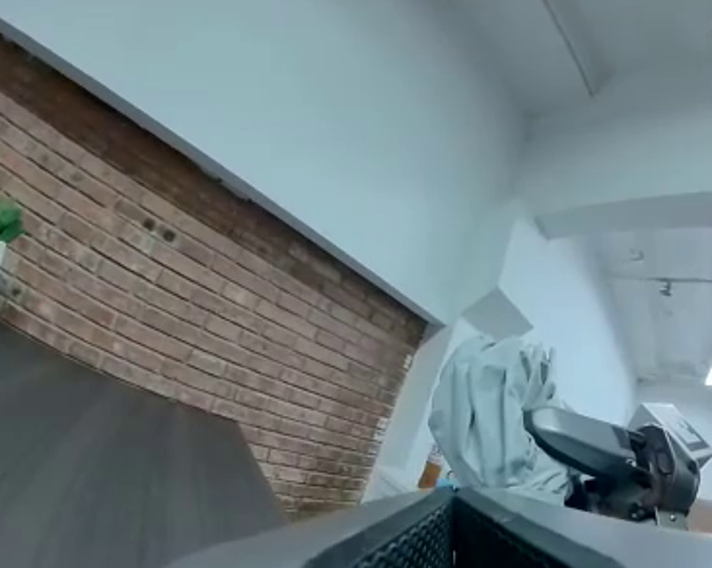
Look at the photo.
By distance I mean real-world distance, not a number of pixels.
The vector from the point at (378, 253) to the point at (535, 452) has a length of 1056 mm.
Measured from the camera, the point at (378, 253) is 1164 mm away.
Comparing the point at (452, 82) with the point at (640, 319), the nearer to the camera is the point at (452, 82).
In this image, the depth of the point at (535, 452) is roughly 131 mm.
